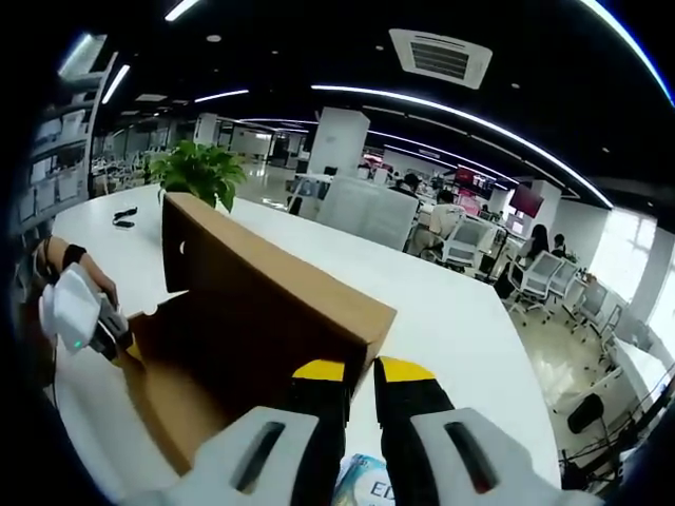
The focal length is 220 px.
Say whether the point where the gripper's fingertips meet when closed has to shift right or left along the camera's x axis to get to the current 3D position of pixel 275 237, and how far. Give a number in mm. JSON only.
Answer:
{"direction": "left", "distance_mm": 292}

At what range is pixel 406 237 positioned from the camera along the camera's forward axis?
1033 mm

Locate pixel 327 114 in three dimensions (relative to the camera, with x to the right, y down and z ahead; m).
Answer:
(-0.657, -3.704, 4.881)

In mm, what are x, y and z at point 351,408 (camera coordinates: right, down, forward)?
(-2, 230, 282)

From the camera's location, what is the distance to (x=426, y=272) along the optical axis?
837 mm

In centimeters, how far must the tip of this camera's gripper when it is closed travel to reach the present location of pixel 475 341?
51.1

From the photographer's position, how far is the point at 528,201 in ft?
7.931

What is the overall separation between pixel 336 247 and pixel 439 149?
17.888 ft

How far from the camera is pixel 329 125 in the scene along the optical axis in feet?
16.436

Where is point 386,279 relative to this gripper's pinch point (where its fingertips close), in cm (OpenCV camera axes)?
(9.5, 1.6, 56.8)

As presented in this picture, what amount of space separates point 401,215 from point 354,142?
496.4 centimetres

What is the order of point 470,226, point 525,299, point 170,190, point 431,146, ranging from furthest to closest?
point 431,146 > point 525,299 > point 470,226 > point 170,190

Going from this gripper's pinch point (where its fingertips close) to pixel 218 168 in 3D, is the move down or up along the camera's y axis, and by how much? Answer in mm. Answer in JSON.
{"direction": "up", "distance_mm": 337}

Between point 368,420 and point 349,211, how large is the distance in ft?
3.170

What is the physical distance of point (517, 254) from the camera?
2.286 m

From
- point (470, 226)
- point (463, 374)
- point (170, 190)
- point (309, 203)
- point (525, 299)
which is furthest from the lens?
point (309, 203)

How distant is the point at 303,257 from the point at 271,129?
6079mm

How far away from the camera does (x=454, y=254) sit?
2372mm

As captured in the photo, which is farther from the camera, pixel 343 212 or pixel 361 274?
pixel 343 212

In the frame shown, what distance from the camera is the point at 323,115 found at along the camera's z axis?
4.898 m

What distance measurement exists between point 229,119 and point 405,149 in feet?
16.637

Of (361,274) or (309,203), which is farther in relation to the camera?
(309,203)

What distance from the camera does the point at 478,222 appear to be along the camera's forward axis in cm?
221.7

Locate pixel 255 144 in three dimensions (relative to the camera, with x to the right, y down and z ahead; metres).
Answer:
(-2.739, -3.174, 5.273)

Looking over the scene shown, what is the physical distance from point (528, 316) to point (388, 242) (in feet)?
9.924

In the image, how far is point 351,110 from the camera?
15.804 feet

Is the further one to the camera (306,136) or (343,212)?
(306,136)
